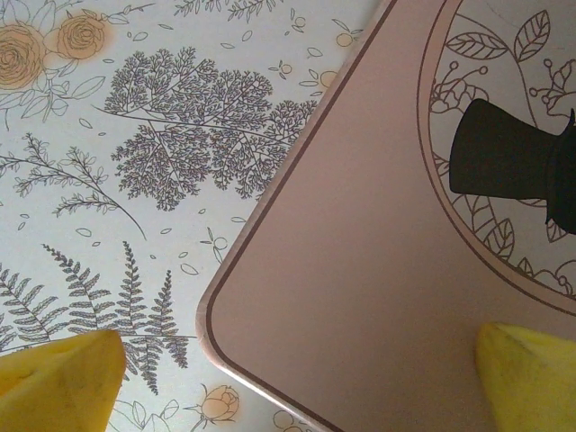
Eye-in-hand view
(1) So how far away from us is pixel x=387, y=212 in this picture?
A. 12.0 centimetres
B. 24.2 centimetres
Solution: A.
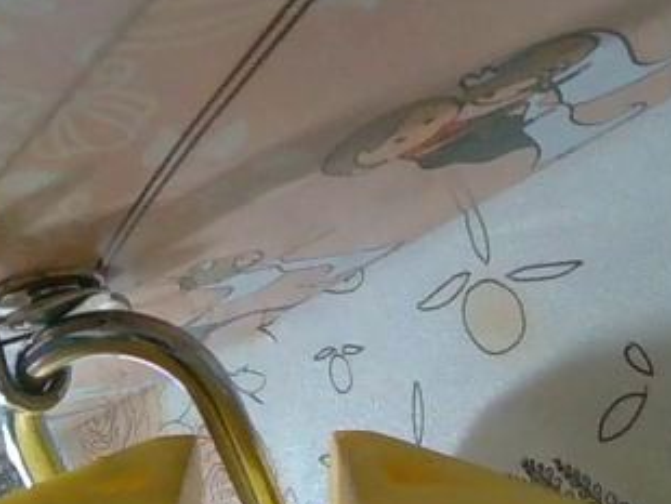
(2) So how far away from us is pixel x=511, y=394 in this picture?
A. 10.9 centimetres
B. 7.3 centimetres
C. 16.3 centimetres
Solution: A.
